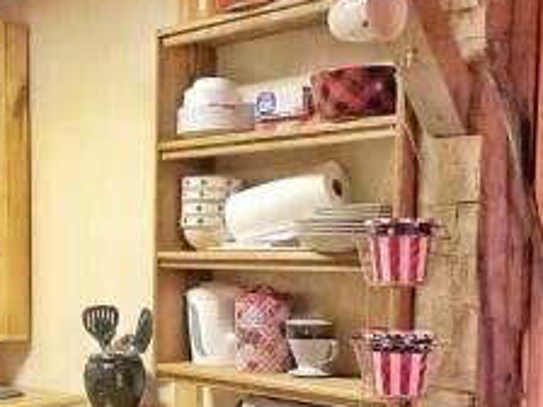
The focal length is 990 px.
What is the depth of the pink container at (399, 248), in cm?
177.6
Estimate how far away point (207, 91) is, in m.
2.400
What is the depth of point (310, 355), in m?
2.234
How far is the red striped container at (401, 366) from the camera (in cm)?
174.6
